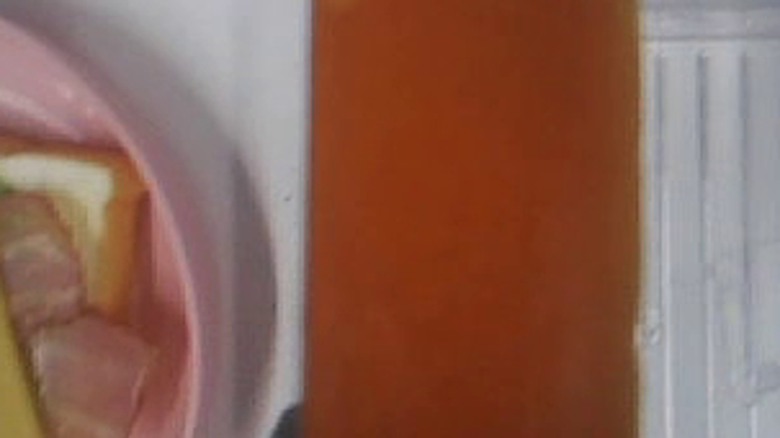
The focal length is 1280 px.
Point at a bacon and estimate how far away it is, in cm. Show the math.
Pixel: (93, 367)
Edges: (35, 372), (137, 407)
Size in pixels = sqrt((137 - 35)^2 + (407 - 372)^2) = 108 px
Actual size: about 3.1 cm
Distance from the camera = focal length * actual size / size in pixels = 1280 * 3.1 / 108 = 36.7 cm
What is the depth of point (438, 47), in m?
0.070
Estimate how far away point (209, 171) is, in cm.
38.6
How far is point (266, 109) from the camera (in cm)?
37.9
